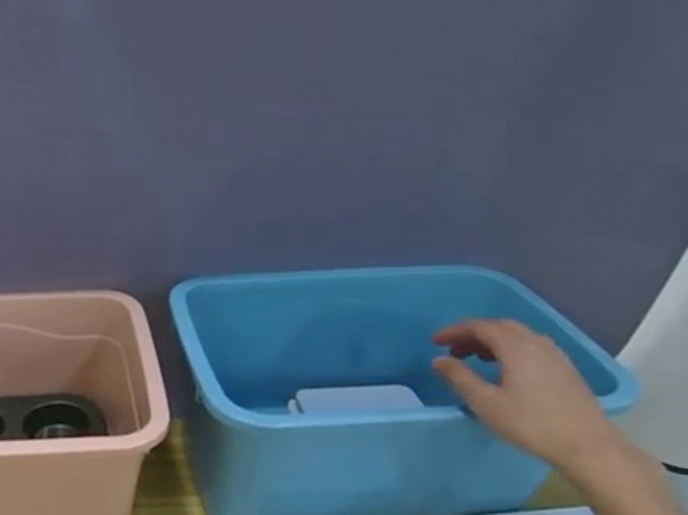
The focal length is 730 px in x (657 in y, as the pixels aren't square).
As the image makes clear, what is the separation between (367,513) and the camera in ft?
2.173

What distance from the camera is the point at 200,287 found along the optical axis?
25.98 inches

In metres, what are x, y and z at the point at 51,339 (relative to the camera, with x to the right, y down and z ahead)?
(-0.261, 0.081, 0.634)

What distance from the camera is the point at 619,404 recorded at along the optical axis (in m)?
0.628

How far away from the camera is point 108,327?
648 millimetres

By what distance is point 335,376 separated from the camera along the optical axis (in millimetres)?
789

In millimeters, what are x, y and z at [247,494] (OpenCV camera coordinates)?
(-73, 219, 599)

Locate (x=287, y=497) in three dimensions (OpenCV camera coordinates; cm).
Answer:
(-4.2, 22.4, 61.7)

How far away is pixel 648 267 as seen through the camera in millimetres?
788

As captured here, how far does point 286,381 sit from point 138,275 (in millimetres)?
212

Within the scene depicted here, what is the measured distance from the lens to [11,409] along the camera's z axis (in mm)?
635

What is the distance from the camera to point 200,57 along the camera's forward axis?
54.8 cm

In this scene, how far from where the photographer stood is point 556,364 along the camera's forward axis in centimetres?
54.9
